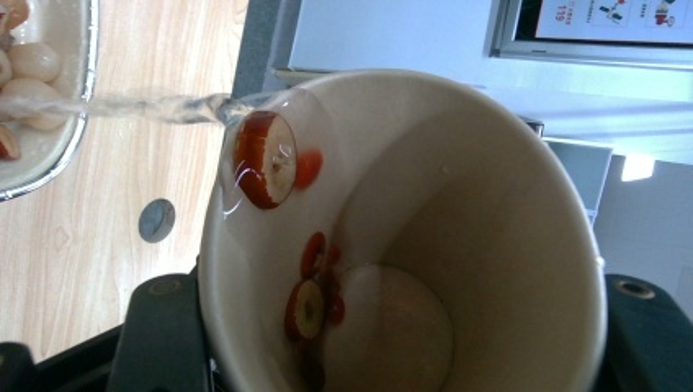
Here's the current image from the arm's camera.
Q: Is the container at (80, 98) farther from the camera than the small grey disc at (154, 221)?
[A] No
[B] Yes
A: A
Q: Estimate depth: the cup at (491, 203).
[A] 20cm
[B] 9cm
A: B
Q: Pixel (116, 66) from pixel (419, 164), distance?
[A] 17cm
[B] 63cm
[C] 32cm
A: C
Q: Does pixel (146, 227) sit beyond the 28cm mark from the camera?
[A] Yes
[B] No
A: A
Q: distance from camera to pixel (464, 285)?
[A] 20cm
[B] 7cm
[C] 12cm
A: C
